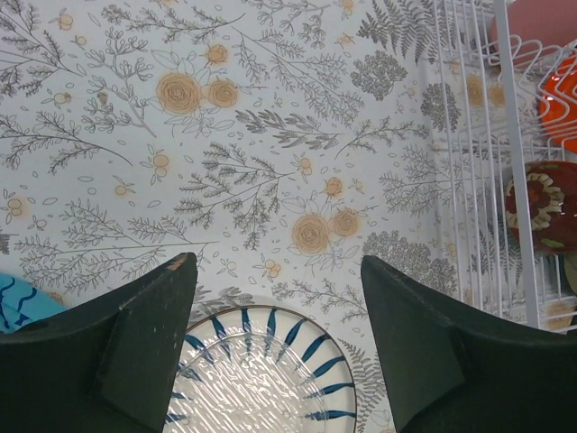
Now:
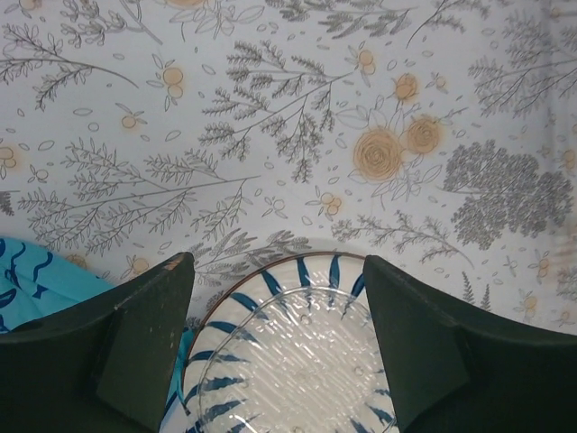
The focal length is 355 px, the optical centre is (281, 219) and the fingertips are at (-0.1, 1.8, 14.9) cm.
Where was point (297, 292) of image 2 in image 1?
[240, 337]
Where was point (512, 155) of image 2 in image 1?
[411, 243]
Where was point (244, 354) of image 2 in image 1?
[189, 392]
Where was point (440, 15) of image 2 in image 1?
[359, 140]
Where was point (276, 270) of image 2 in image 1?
[223, 318]
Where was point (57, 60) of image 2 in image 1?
[73, 140]
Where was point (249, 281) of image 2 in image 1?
[200, 326]
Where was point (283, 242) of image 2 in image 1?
[232, 296]
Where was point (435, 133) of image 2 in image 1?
[354, 221]
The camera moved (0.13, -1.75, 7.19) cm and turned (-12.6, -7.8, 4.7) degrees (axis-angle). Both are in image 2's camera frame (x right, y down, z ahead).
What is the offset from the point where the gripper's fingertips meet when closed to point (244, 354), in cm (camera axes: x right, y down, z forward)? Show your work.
In image 1: (189, 392)
Lens distortion: small
With the camera's turn undone = (189, 392) rotated by (12.6, 7.8, -4.7) degrees = (254, 305)
Disparity in y = 305 − 354 = -49 px
Pixels from centre = 305 − 219 = 86 px
Depth = (focal length × move down − pixels from centre × move ahead) / disparity = (355 × (-1.75) − 86 × 7.19) / (-49) = (-621.25 − 618.34) / (-49) = -1239.59 / (-49) = 25.3 cm
Right of the camera = (x − centre x) × depth / focal length = (244 − 281) × 25.3 / 355 = -2.6 cm
Down from the camera = (y − centre y) × depth / focal length = (354 − 219) × 25.3 / 355 = 9.6 cm
From the fingertips = (right, down, depth) − fingertips = (-2.6, 9.6, 25.3) − (-0.1, 1.8, 14.9) = (-2.5, 7.8, 10.4) cm
Between the fingers? no
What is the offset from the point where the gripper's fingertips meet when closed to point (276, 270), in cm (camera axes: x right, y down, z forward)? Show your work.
In image 1: (223, 318)
Lens distortion: small
With the camera's turn undone = (223, 318) rotated by (12.6, 7.8, -4.7) degrees = (278, 239)
Disparity in y = 239 − 270 = -31 px
Pixels from centre = 239 − 219 = 20 px
Depth = (focal length × move down − pixels from centre × move ahead) / disparity = (355 × (-1.75) − 20 × 7.19) / (-31) = (-621.25 − 143.8) / (-31) = -765.05 / (-31) = 24.7 cm
Right of the camera = (x − centre x) × depth / focal length = (276 − 281) × 24.7 / 355 = -0.3 cm
Down from the camera = (y − centre y) × depth / focal length = (270 − 219) × 24.7 / 355 = 3.5 cm
From the fingertips = (right, down, depth) − fingertips = (-0.3, 3.5, 24.7) − (-0.1, 1.8, 14.9) = (-0.2, 1.7, 9.8) cm
Between the fingers? no
